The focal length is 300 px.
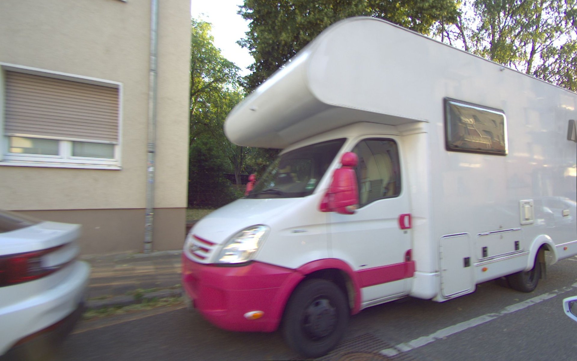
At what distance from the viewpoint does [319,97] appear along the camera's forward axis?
2534 mm

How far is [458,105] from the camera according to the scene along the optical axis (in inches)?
145

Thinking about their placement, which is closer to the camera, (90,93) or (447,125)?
(447,125)

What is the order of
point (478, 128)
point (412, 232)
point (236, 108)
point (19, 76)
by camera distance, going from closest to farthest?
point (412, 232)
point (236, 108)
point (478, 128)
point (19, 76)

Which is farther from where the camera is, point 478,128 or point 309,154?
point 478,128

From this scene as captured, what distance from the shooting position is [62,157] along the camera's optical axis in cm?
549

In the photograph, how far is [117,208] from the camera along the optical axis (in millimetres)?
5650

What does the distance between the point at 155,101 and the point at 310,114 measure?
4.06 meters

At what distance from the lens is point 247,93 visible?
3150 millimetres

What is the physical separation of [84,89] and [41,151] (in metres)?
1.33

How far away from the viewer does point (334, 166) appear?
7.88 ft

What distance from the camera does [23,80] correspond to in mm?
5143

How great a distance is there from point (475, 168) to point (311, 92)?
2535 millimetres

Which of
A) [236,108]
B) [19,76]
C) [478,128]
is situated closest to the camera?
[236,108]

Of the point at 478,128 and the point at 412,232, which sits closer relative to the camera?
the point at 412,232

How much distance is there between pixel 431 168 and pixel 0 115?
22.1 feet

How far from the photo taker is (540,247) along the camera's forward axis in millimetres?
4576

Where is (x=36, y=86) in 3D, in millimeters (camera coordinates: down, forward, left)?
(-1655, 5285, 4537)

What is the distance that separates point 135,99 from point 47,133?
1.59 metres

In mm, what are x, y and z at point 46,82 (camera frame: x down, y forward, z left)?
(-1723, 5319, 4397)

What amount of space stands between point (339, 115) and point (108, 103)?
465cm

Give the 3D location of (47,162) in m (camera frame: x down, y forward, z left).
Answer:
(-0.35, 5.36, 4.41)

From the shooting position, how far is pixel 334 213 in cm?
236
